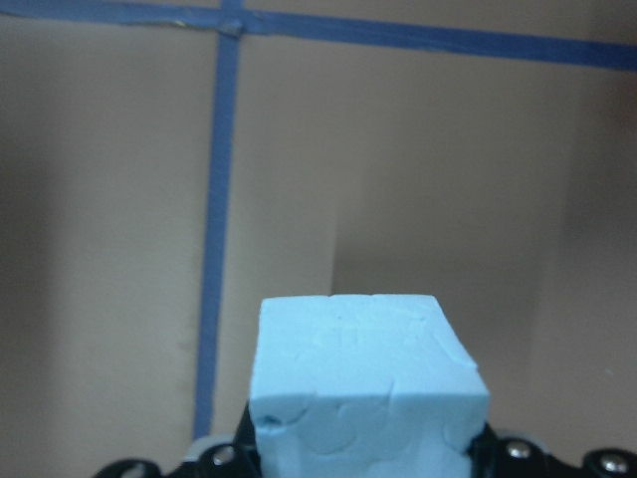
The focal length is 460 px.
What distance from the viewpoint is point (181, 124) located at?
207mm

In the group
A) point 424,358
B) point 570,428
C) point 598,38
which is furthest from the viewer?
point 570,428

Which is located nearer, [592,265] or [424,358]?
[424,358]

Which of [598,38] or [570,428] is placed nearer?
[598,38]

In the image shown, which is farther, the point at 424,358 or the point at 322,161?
the point at 322,161

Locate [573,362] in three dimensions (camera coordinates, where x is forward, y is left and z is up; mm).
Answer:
(206, -113, -55)

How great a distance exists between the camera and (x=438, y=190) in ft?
0.660

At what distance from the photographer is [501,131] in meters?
0.196

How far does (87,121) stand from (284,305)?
133 millimetres

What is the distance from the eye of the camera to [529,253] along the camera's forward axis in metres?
0.201

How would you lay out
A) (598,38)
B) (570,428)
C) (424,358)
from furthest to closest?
(570,428)
(598,38)
(424,358)

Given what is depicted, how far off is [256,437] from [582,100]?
0.597ft

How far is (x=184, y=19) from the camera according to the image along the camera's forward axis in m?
0.202

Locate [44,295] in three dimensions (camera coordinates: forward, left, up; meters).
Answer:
(0.223, 0.133, -0.027)

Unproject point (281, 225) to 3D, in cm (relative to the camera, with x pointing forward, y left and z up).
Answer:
(20.9, 1.8, 0.6)

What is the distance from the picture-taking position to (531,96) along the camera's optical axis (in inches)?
7.62

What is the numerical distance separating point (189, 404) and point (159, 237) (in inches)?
3.22

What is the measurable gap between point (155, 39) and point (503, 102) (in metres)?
0.153

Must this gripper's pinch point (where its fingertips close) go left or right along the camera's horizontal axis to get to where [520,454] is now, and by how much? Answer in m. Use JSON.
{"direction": "right", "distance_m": 0.034}

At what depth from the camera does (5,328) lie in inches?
8.91

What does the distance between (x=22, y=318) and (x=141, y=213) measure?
0.267 feet

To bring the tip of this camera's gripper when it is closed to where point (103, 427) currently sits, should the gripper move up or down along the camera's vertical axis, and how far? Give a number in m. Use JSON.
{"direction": "down", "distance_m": 0.036}

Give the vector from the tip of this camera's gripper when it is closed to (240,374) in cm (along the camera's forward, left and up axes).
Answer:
(5.9, 5.0, -0.7)

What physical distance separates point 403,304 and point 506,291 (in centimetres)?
7.2

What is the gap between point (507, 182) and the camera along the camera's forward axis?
199 millimetres

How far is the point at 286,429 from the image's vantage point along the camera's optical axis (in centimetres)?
11.5

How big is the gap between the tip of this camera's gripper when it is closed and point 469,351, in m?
0.074
